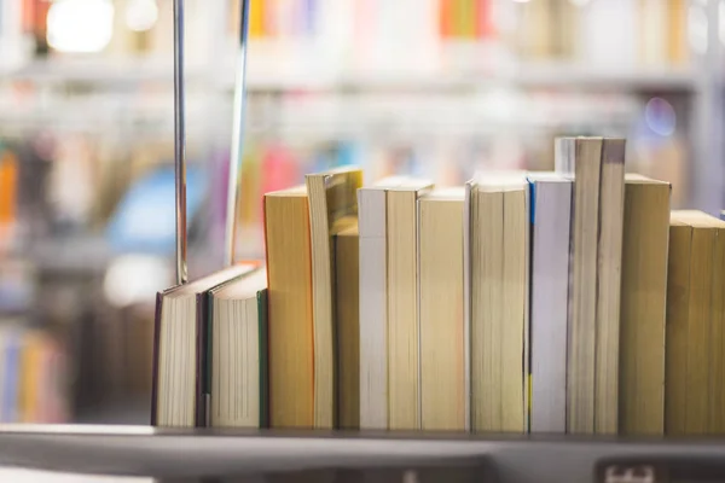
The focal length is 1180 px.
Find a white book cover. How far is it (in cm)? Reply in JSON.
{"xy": [550, 298], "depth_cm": 95.4}
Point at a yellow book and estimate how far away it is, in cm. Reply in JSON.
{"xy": [323, 228], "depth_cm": 98.2}
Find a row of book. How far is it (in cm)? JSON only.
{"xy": [462, 307], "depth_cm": 97.0}
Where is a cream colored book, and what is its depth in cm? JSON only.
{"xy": [581, 278], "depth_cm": 94.9}
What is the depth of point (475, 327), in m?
0.970
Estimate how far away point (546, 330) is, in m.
0.954
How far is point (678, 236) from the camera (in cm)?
98.9
